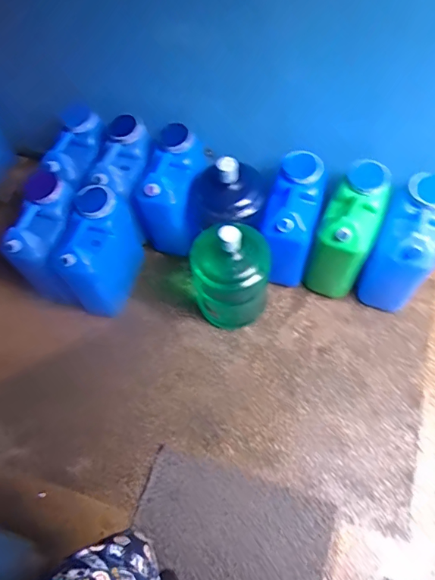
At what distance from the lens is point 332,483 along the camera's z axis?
142.8cm

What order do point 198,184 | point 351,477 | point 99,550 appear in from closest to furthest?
point 99,550
point 351,477
point 198,184

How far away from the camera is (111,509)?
144.8cm

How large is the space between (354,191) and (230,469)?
3.290 ft

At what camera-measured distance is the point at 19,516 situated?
1433 mm

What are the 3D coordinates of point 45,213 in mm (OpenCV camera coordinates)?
(-588, -263, 1513)

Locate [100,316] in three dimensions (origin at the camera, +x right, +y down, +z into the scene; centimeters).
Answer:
(-45.8, 10.5, 173.1)

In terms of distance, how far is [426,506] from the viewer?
4.479ft

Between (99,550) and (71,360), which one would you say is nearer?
(99,550)

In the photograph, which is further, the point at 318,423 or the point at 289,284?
the point at 289,284

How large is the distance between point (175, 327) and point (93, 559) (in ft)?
3.438

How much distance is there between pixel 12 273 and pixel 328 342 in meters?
1.233

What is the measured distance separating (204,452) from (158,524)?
259 mm

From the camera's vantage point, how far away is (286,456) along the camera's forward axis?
147.4 cm

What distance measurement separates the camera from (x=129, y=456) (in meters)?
1.502

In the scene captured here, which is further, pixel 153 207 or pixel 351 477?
pixel 153 207

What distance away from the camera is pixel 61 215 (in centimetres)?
150.9

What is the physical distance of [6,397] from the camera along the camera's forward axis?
164.3 centimetres

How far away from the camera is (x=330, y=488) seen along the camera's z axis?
1.422 metres

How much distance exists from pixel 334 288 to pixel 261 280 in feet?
1.054

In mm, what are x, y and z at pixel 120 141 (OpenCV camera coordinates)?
(-355, -540, 1610)

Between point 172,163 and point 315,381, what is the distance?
930 mm

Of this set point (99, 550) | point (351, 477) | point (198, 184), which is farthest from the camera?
point (198, 184)
